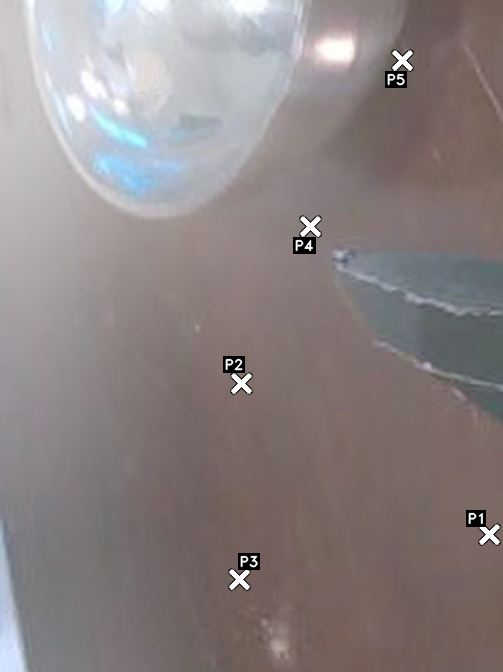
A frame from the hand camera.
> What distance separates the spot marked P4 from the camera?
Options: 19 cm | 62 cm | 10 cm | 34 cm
34 cm
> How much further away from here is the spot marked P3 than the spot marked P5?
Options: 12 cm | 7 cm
12 cm
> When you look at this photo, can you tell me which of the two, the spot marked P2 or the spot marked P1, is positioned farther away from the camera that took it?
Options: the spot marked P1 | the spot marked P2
the spot marked P2
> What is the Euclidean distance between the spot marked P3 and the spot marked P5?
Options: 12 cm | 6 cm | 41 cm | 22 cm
22 cm
